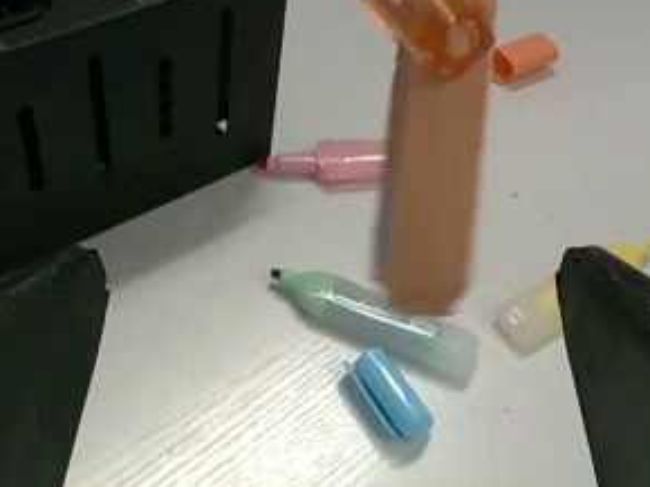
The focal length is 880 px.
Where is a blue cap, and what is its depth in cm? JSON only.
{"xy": [379, 380], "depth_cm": 37.5}
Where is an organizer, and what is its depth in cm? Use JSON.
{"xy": [34, 52], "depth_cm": 32.6}
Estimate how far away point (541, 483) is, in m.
0.373
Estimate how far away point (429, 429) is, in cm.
38.2
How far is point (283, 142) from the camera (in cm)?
48.4
